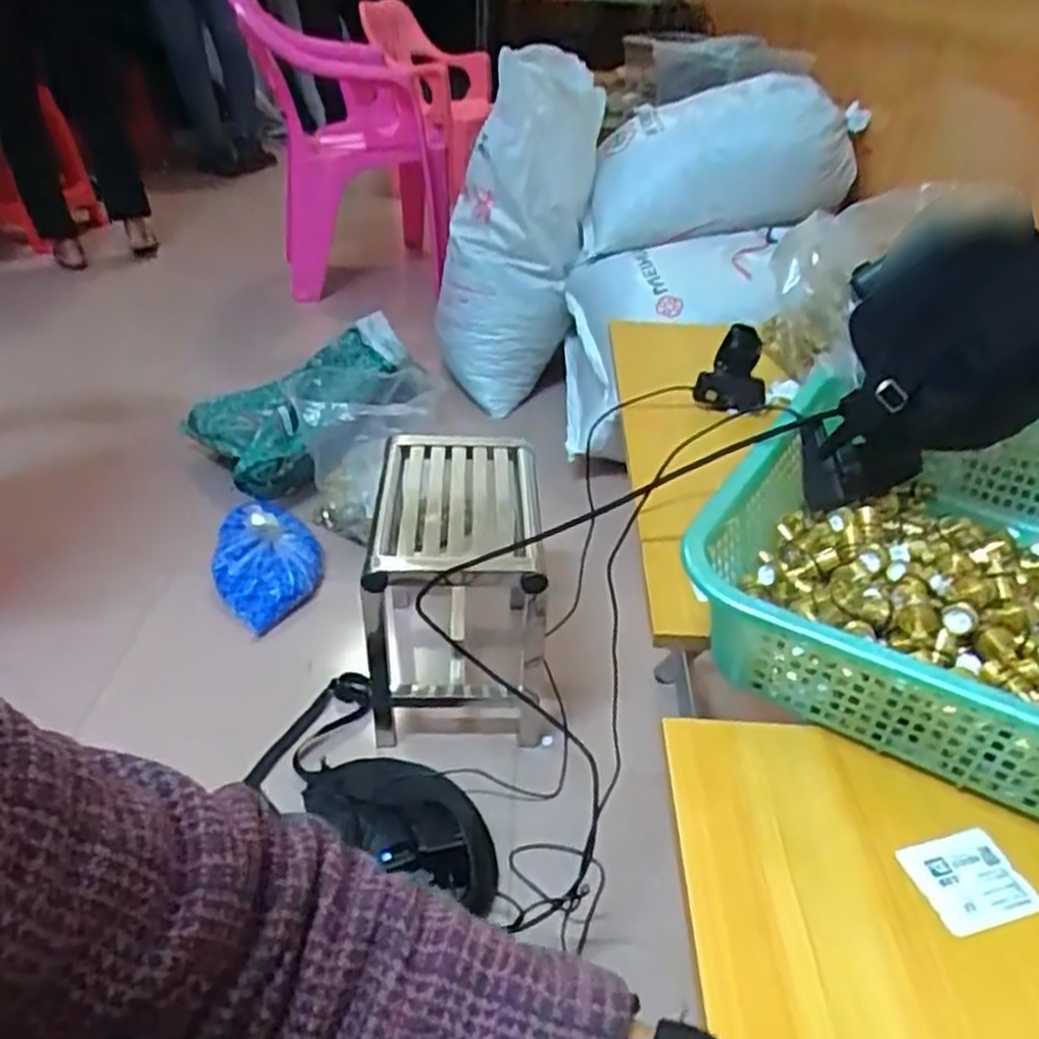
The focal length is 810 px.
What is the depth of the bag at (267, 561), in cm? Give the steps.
Endpoints: (227, 513), (301, 606)
True size ≈ 19.6 cm
Apparent size = √((301 − 227)² + (606 − 513)²) = 119 px
Depth = focal length × true size ÷ apparent size = 810 × 19.6 ÷ 119 = 133.4 cm
